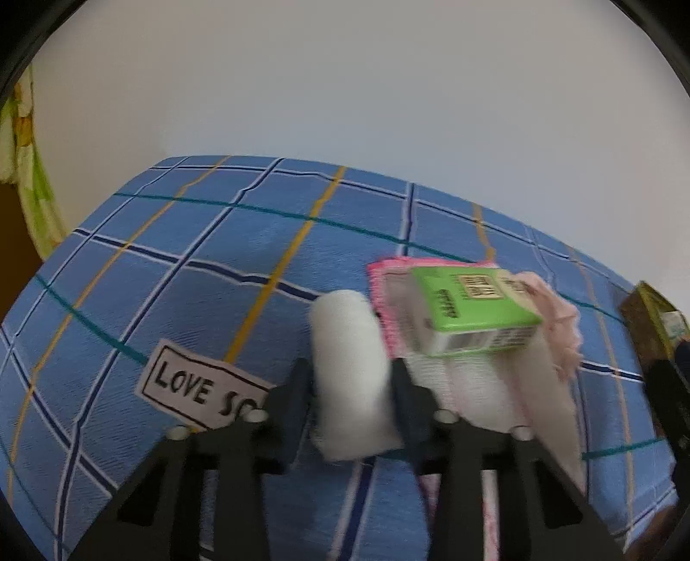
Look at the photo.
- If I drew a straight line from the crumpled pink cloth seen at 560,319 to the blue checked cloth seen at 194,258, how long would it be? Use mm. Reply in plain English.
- In the real scene, the crumpled pink cloth seen at 560,319 and the blue checked cloth seen at 194,258 are separated by 263 mm, point to point.
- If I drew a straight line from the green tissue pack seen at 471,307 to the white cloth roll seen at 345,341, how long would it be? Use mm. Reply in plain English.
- In the real scene, the green tissue pack seen at 471,307 and the white cloth roll seen at 345,341 are separated by 62 mm, point to point.
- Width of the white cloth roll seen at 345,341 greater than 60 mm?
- No.
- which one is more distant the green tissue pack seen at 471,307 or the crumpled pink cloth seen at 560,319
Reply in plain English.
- Out of the green tissue pack seen at 471,307 and the crumpled pink cloth seen at 560,319, the one further from the camera is the crumpled pink cloth.
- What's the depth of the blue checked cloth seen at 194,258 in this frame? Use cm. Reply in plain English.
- From the lens, the blue checked cloth seen at 194,258 is about 16.1 cm away.
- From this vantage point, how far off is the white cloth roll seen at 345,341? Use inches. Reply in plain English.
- The white cloth roll seen at 345,341 has a depth from the camera of 4.4 in.
